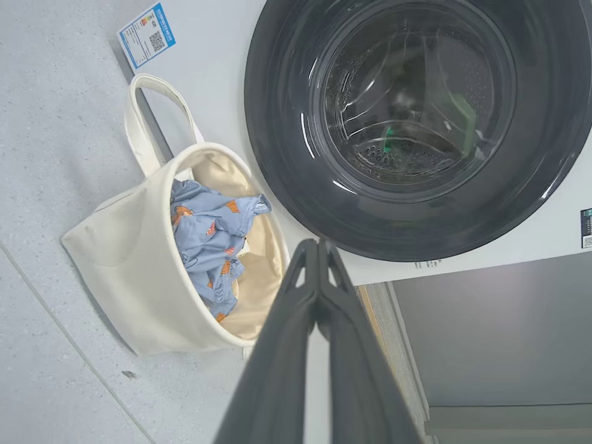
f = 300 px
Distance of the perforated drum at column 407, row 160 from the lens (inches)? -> 18.9 inches.
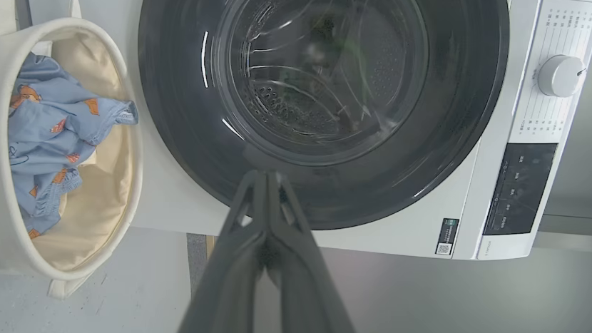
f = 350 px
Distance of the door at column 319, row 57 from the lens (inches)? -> 20.1 inches.
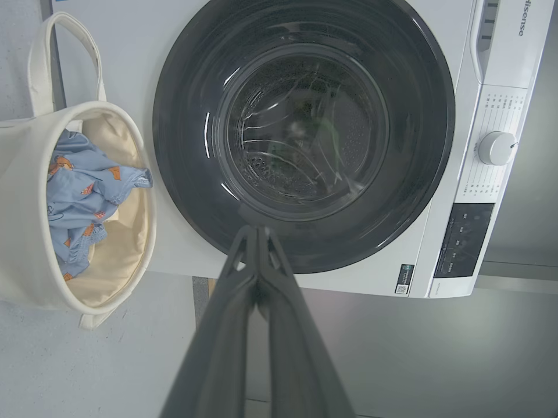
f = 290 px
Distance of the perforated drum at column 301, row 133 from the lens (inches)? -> 20.4 inches.
